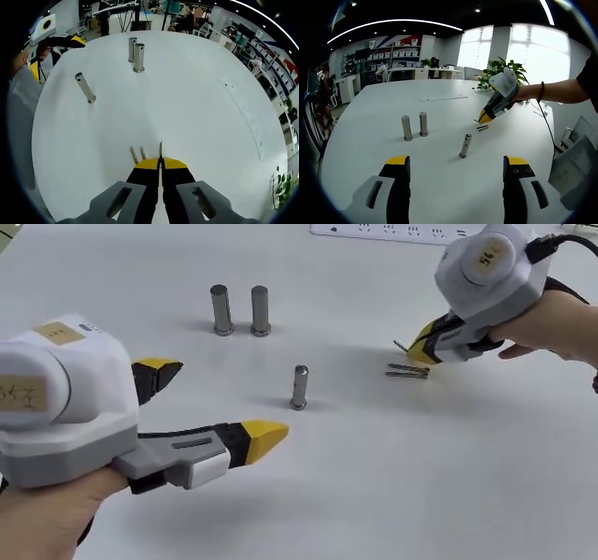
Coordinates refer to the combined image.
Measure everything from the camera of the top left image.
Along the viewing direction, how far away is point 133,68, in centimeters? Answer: 20.6
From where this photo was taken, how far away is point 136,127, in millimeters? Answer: 147
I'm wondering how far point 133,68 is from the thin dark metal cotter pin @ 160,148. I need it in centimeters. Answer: 17.7
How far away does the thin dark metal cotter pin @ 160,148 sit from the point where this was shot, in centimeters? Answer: 13.7
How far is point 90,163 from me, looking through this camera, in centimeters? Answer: 10.9
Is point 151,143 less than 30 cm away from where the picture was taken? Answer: Yes
